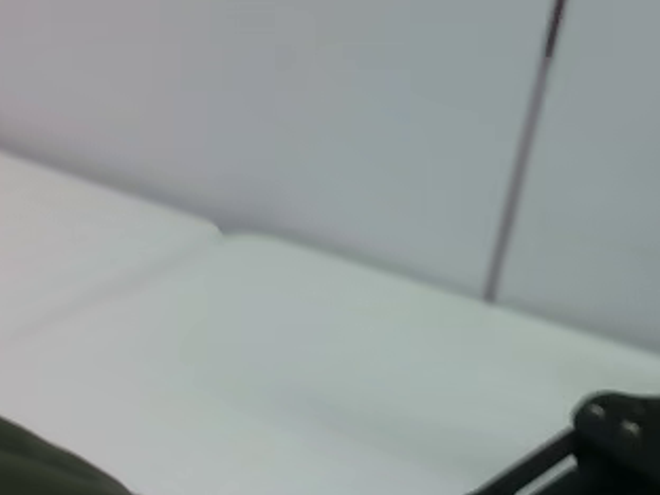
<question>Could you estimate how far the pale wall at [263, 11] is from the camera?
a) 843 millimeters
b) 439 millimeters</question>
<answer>a</answer>
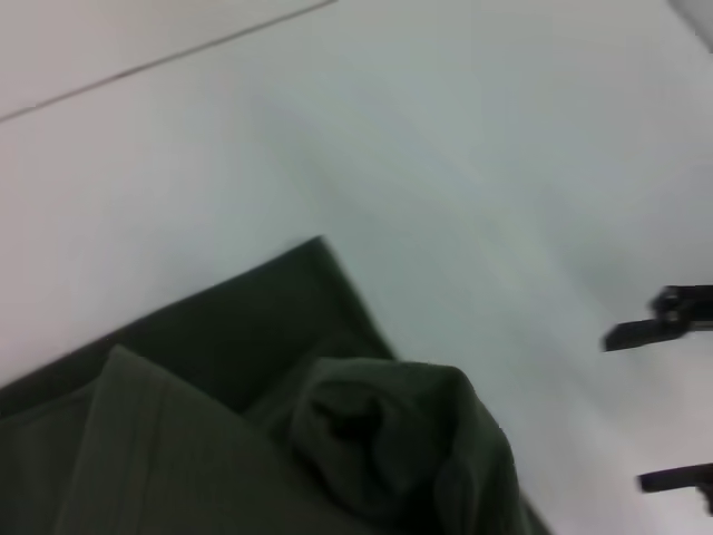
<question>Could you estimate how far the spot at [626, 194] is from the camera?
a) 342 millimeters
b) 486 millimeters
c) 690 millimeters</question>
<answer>b</answer>
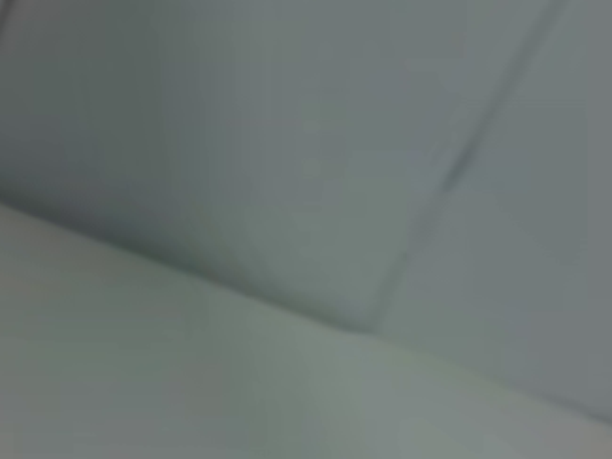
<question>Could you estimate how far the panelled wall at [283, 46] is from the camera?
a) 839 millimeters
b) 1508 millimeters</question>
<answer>a</answer>
